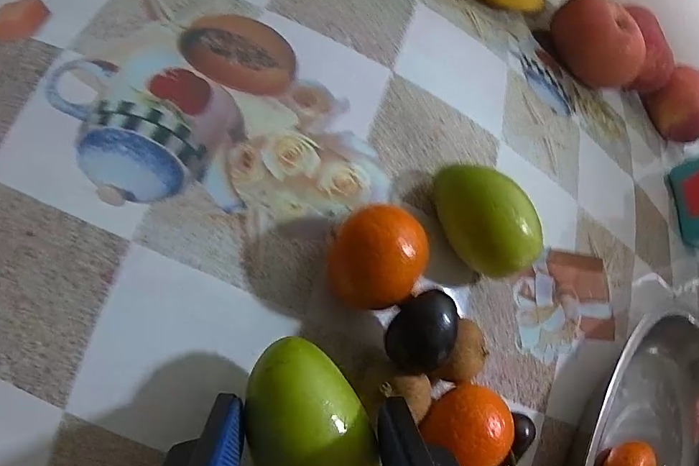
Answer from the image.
Operator: The orange at [379, 252] — depth? Tell me briefly.
Robot: Approximately 13.9 cm.
Operator: Could you tell me the width of the orange at [379, 252]? Tell me briefly.
Robot: It measures about 3.0 cm.
Operator: Which one's further back, the steel bowl or the green fruit at [312, 444]? Tell me briefly.
Robot: The steel bowl is deeper.
